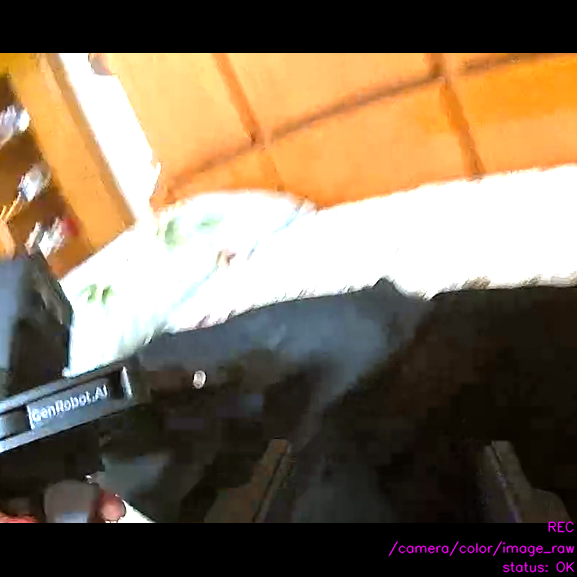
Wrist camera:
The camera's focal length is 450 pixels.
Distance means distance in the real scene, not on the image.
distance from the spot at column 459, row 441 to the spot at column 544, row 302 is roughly 110 mm
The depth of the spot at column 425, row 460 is 186 mm.
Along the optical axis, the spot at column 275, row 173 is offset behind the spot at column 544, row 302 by 622 mm.
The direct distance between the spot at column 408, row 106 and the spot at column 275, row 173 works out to 328 mm.
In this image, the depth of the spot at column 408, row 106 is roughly 597 mm.
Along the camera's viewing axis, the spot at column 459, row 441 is 185 mm out.
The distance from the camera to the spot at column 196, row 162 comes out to 1000 mm.
